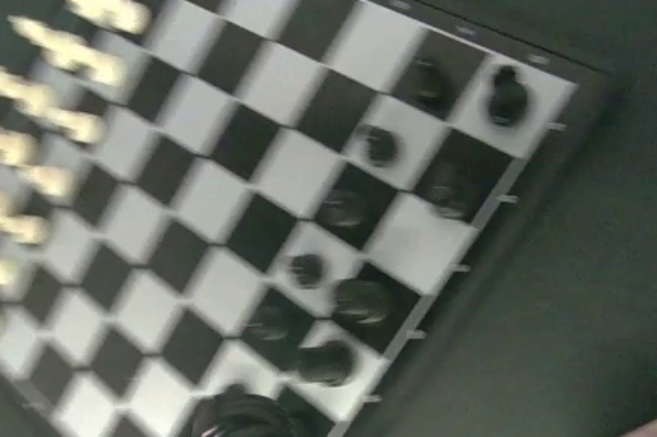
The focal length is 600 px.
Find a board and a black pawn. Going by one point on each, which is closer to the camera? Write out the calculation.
Board: at (264, 67), depth ≈ 27.8 cm
Black pawn: at (510, 94), depth ≈ 21.6 cm
Comparison: 21.6 < 27.8
Closer to the camera: black pawn
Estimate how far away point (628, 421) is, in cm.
21.7
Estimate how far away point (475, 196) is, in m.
0.233
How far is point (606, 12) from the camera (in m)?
0.231
